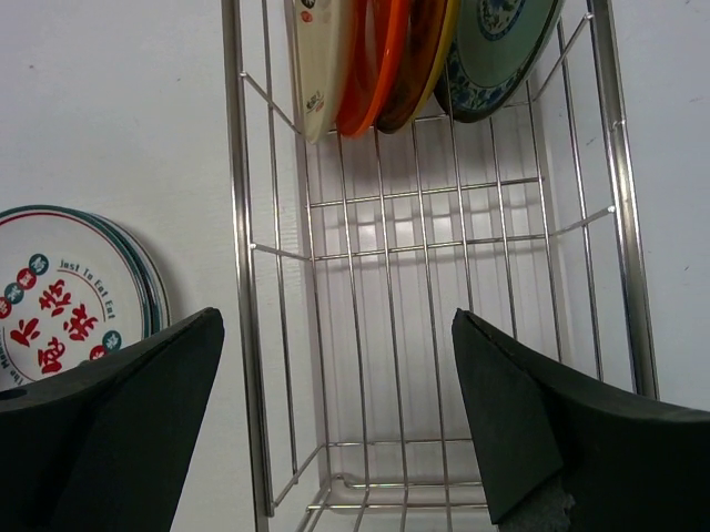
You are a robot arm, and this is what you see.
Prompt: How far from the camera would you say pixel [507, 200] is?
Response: 315mm

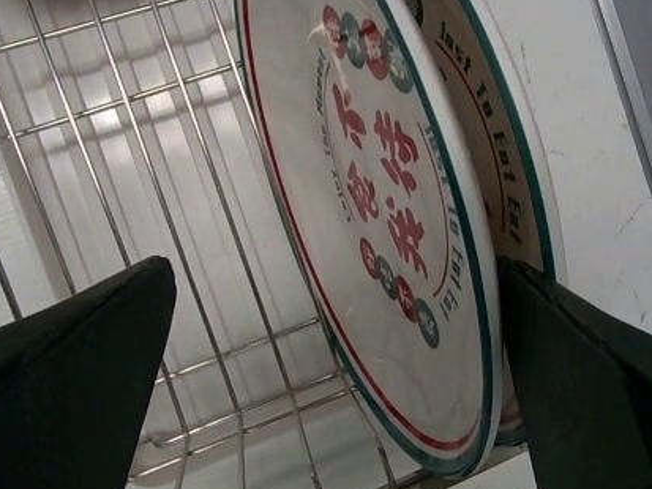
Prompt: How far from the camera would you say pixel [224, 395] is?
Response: 339mm

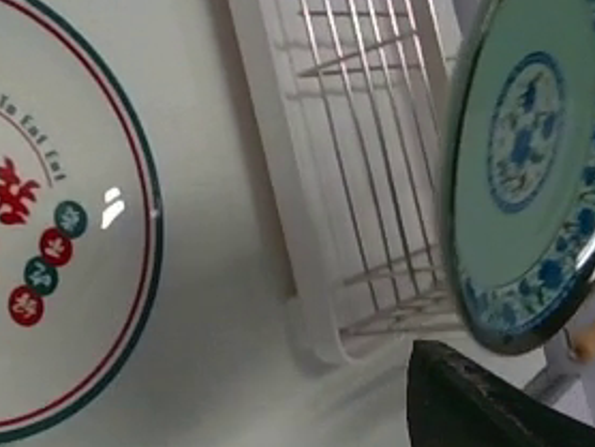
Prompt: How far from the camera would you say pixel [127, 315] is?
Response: 390mm

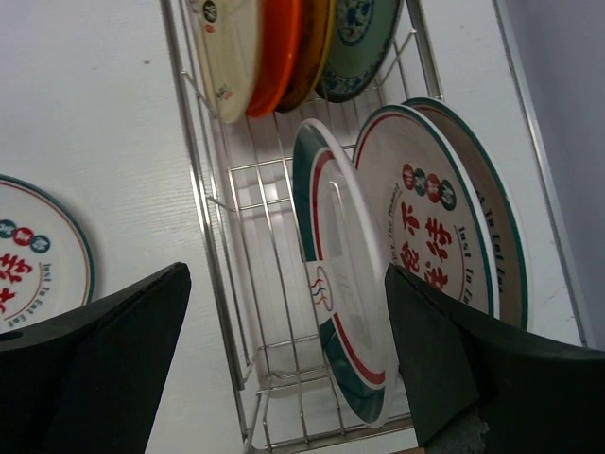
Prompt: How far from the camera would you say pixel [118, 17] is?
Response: 392mm

